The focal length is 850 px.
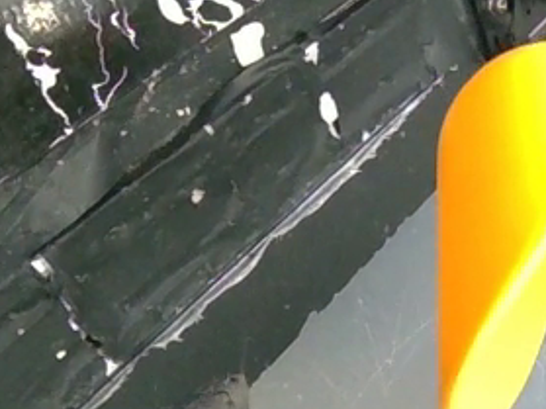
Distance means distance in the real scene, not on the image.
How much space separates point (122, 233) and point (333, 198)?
0.397ft

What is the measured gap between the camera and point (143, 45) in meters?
0.369

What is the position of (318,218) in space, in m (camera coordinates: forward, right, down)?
(0.442, 0.025, 0.007)

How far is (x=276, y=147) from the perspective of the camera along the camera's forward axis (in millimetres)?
424

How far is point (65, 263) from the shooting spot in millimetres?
359

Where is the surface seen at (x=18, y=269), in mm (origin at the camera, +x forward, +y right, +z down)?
(347, -96, 26)

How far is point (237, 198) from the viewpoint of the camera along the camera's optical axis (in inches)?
16.22

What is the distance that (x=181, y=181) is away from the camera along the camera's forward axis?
39.1cm

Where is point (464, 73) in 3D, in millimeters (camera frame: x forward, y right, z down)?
(514, 118, -80)

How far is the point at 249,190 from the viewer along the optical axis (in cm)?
41.5

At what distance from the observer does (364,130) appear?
0.463 metres

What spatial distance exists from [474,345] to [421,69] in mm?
351

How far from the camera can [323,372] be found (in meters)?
0.455

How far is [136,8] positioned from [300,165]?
0.113m

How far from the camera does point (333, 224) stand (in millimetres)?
449
